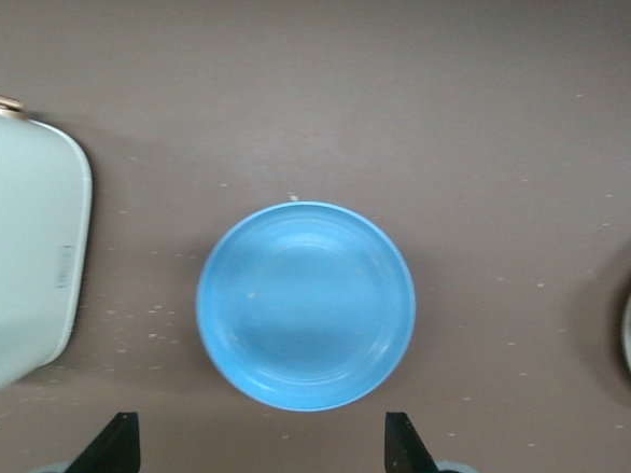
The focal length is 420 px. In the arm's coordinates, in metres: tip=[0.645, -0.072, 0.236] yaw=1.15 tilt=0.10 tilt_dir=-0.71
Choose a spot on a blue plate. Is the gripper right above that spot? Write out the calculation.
Blue plate: at (306, 301)
Spot straight below the gripper: (286, 283)
Error right in the picture: about 0.019 m
Error up in the picture: about -0.017 m
Picture right, in the arm's axes = (cos(yaw), sin(yaw)) = (cos(1.15), sin(1.15)) = (0.408, 0.913)
Picture up, in the arm's axes = (-sin(yaw), cos(yaw)) = (-0.913, 0.408)
Move = error right * picture right + error up * picture up = 0.019 * (0.408, 0.913) + (-0.017) * (-0.913, 0.408) = (0.023, 0.010) m
Goal = tip + move = (0.645, -0.072) + (0.023, 0.010) = (0.668, -0.062) m
Length of the move = sqrt(0.023^2 + 0.010^2) = 0.025 m
Lined up (within 0.02 m)? 0.025 >= 0.02, so no
